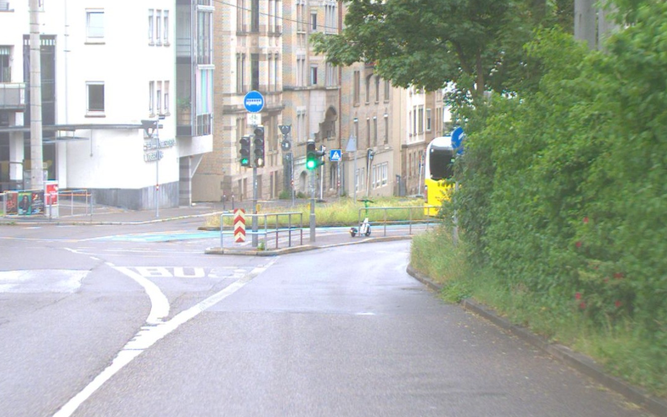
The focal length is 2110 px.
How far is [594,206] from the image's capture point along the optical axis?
74.0 ft

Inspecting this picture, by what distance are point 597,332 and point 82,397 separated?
20.5 feet

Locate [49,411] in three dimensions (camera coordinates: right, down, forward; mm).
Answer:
(-2142, 1525, 15919)

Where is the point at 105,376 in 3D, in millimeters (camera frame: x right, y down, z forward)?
(-2059, 1506, 19033)

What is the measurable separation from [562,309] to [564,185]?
1374 mm

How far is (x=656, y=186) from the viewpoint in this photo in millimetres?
17395

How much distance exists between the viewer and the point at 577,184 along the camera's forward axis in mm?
22841

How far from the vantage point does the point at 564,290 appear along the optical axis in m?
23.8

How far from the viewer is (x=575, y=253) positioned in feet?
75.4

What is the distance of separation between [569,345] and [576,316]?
0.66 m

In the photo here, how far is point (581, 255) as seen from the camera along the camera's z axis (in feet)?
73.9

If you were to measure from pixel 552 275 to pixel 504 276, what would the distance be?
289 inches

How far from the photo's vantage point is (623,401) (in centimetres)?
1658

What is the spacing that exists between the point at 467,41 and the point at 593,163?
18.9m

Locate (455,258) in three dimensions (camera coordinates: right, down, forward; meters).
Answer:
(2.22, 0.91, 38.32)

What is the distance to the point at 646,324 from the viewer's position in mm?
20776

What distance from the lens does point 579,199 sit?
2322cm
